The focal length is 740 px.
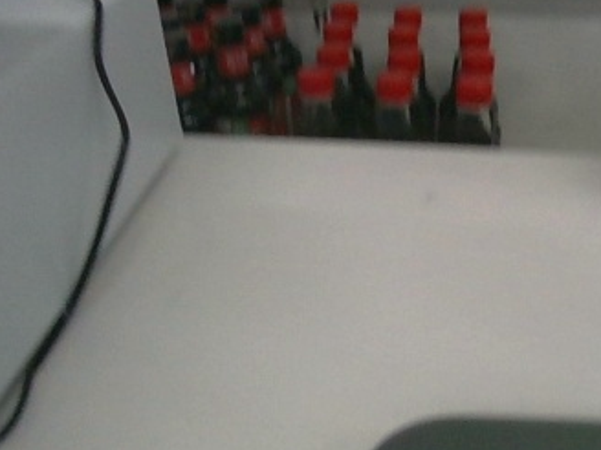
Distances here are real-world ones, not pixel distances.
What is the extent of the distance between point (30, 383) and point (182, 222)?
0.13 meters

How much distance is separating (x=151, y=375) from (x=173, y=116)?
0.20 meters

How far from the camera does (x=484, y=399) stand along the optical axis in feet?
0.95

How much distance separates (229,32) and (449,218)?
1.530 feet

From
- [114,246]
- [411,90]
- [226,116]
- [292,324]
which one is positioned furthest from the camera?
[226,116]

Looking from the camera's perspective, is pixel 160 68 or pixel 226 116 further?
pixel 226 116

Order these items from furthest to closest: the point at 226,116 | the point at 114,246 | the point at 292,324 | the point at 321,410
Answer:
1. the point at 226,116
2. the point at 114,246
3. the point at 292,324
4. the point at 321,410

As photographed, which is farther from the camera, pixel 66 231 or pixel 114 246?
pixel 114 246

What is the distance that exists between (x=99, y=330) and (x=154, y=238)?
0.08m

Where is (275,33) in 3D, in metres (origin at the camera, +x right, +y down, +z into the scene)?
(-0.027, -0.219, 0.894)

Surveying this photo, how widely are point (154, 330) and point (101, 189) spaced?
76 mm

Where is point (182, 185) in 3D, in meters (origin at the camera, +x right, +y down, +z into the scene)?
(-0.070, -0.023, 0.460)

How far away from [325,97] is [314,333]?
384mm

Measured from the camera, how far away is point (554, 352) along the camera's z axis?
1.022 ft

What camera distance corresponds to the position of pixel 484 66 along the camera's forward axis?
2.297ft

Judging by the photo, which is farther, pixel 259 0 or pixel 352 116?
pixel 259 0

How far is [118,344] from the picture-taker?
0.34 m

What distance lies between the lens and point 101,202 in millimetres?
375

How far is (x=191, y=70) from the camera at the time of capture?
0.78 metres

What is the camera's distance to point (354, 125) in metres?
0.70

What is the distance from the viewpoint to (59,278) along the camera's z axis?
0.34 meters

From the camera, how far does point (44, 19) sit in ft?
1.18

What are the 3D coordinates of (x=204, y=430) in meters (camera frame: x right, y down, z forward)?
(-0.038, 0.082, 0.293)
